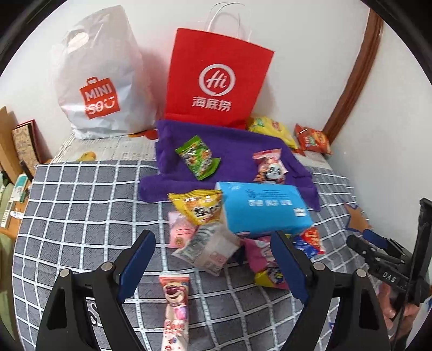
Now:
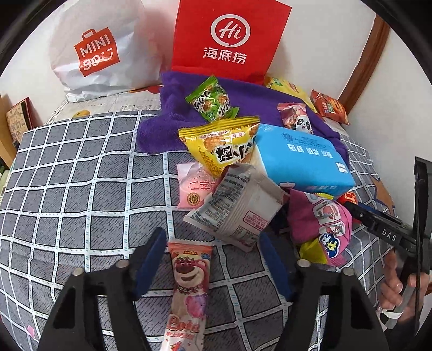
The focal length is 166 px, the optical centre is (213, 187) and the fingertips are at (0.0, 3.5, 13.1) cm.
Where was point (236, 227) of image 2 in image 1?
[206, 261]
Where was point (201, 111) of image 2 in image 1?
[188, 164]
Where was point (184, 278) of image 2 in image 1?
[171, 297]
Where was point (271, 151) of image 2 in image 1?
[234, 208]
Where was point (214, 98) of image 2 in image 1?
[198, 154]
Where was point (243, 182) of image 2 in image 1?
[210, 233]
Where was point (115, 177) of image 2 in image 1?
[123, 220]
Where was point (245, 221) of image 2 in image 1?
[211, 258]
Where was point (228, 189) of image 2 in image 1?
[200, 237]
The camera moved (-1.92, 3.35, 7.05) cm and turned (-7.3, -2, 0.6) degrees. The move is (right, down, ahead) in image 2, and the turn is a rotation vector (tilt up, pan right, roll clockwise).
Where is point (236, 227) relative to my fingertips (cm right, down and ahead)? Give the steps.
Same point in image 1: (206, 261)
Lens distortion: too large to triangulate
Estimated depth ≈ 12.4 cm
Right of the camera = (x - centre x) * depth / focal length = (236 - 213) * 12.4 / 166 = 1.7 cm
Down from the camera = (y - centre y) * depth / focal length = (227 - 187) * 12.4 / 166 = 3.0 cm
Offset = (right, down, depth) - fingertips = (1.7, 3.0, 12.4) - (0.0, 3.5, 13.1) = (1.7, -0.5, -0.7) cm
Between the fingers? yes
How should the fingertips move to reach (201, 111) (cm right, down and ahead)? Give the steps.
Same point in image 1: (188, 164)
Lens distortion: too large to triangulate
Estimated depth ≈ 23.7 cm
Right of the camera ≈ -1.8 cm
Down from the camera ≈ -11.7 cm
Offset = (right, down, depth) - fingertips = (-1.8, -11.7, 23.7) - (0.0, 3.5, 13.1) = (-1.8, -15.2, 10.6) cm
Between the fingers? no
